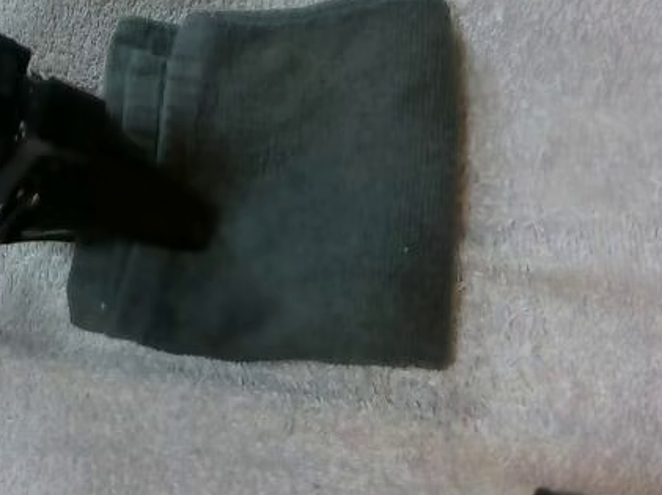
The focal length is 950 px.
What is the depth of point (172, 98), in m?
0.39
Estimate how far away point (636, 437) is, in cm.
31.4
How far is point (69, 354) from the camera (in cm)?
39.2
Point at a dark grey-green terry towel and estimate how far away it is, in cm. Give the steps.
Position in the image: (308, 118)
Endpoints: (260, 358), (271, 12)
Span in pixels = √((271 − 260)² + (358 − 12)²) = 346 px
Real span ≈ 14.3 cm
Distance from the camera = focal length × real span / span in pixels = 950 × 14.3 / 346 = 39.3 cm
